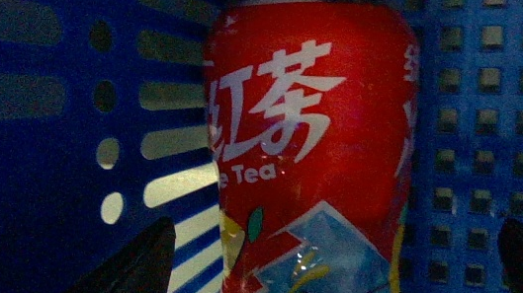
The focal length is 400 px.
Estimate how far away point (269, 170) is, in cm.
10.4
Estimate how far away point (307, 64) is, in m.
0.098
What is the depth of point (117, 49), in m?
0.098
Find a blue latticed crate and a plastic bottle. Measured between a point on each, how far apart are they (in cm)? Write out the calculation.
Blue latticed crate: at (499, 51), depth: about 13.9 cm
Plastic bottle: at (302, 170), depth: about 10.1 cm
Offset in the image plane: about 8.1 cm
Depth offset = 13.9 - 10.1 = 3.8 cm
Distance = sqrt(offset in the image plane^2 + depth offset^2) = sqrt(8.1^2 + 3.8^2) = 8.9 cm
